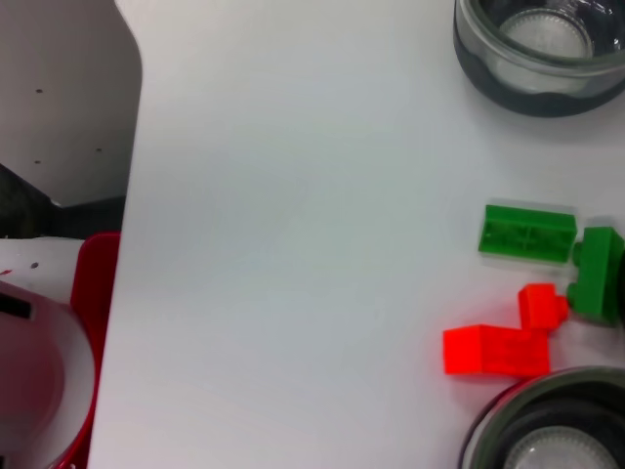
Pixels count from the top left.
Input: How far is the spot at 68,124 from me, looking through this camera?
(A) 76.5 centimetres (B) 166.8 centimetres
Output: (A) 76.5 centimetres
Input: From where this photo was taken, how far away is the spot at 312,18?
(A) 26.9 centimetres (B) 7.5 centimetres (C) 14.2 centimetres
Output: (A) 26.9 centimetres
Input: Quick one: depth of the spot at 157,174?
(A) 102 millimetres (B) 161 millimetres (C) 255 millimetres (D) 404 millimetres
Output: (C) 255 millimetres
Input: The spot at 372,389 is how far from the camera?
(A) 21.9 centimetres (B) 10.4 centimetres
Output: (A) 21.9 centimetres
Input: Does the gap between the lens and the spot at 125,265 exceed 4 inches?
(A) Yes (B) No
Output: (A) Yes
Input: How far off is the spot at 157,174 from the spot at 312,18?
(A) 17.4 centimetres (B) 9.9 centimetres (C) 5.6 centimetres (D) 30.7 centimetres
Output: (B) 9.9 centimetres
